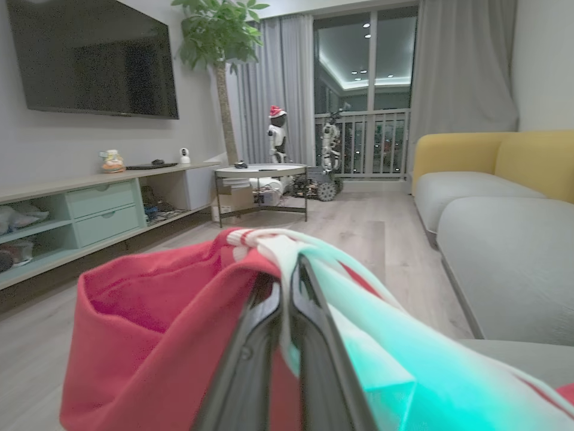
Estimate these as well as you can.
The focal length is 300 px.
the spot at pixel (372,57) z distance from camera ... 3.47 meters
depth to the spot at pixel (35,72) ... 1.47 meters
the spot at pixel (529,199) camera depth ... 1.35 meters
